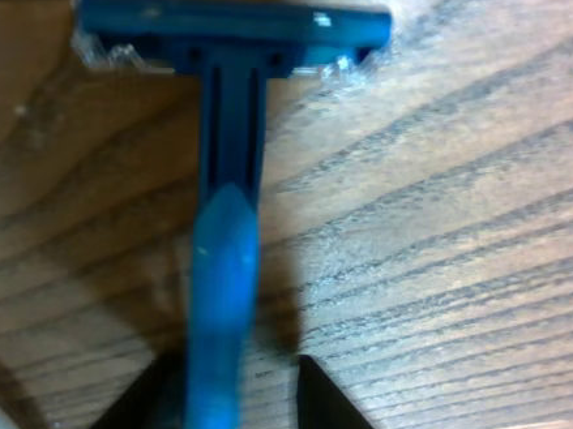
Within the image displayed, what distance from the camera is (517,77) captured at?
0.244 ft

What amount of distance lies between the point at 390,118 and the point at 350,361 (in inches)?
2.32

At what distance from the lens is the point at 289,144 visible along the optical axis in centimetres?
7.4

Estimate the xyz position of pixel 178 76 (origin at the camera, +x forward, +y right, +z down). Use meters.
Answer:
(0.065, -0.017, -0.022)

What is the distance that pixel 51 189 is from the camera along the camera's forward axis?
0.232ft

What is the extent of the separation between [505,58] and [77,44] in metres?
0.067

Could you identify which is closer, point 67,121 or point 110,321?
point 67,121

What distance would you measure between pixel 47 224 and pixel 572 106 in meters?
0.095

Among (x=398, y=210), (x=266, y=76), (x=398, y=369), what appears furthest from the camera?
(x=398, y=369)

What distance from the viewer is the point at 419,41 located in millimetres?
69

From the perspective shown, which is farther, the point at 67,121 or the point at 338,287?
the point at 338,287

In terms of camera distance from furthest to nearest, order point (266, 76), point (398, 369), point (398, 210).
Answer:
point (398, 369) → point (398, 210) → point (266, 76)

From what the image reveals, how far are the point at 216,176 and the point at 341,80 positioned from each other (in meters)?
0.026

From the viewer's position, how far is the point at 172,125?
6.9 cm

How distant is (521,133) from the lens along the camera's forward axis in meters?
0.079

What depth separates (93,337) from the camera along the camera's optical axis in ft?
0.290

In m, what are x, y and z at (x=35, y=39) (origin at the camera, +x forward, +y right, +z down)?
(0.059, -0.037, -0.026)

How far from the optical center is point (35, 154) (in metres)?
0.067

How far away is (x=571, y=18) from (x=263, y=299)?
0.071 m

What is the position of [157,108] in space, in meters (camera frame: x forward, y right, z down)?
(0.067, -0.021, -0.017)

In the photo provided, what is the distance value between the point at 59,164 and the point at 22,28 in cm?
2.2

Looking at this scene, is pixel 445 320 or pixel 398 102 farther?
pixel 445 320

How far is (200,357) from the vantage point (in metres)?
0.070
